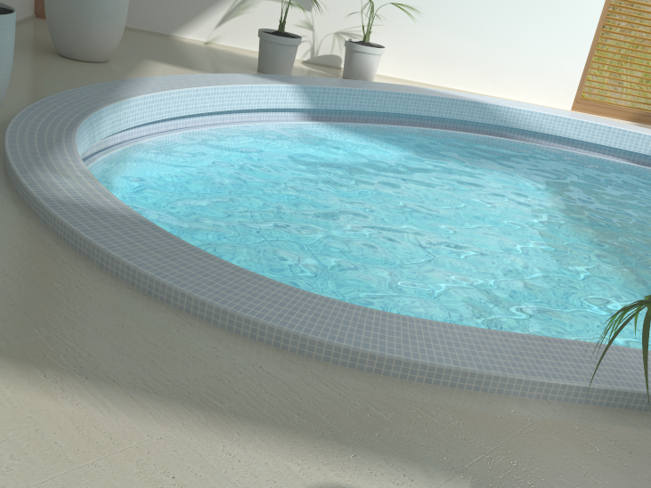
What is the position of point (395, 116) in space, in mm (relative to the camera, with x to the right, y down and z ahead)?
(685, -1240, 7734)

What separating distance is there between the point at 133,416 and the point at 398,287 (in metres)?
2.10

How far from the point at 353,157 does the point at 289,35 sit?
1800 millimetres

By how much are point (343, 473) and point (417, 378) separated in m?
0.63

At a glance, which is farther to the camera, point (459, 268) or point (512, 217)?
point (512, 217)

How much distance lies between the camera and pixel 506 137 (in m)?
8.19

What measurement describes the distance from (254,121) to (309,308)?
4.08 metres

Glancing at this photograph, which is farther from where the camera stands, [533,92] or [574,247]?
[533,92]

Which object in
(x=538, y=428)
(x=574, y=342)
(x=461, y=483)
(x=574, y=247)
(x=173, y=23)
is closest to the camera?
(x=461, y=483)

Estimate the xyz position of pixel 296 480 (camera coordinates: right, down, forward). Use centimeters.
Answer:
(-8, 64, 213)

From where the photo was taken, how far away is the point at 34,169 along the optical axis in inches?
147

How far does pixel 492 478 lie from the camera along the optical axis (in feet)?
7.54

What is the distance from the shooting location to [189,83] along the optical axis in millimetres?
6112

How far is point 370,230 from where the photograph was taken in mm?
4840

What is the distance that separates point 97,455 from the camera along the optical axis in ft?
6.81

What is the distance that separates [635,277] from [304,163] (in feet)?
8.07

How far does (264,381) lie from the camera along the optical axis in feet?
8.39

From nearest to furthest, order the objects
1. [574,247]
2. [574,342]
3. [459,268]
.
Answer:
[574,342] < [459,268] < [574,247]

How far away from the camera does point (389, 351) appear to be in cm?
274

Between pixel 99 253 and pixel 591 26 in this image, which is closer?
pixel 99 253

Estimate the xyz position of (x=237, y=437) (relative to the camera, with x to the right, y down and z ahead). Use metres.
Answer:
(-0.25, 0.56, 2.26)

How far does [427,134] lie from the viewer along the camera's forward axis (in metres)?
7.60

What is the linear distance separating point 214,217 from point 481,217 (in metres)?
1.97
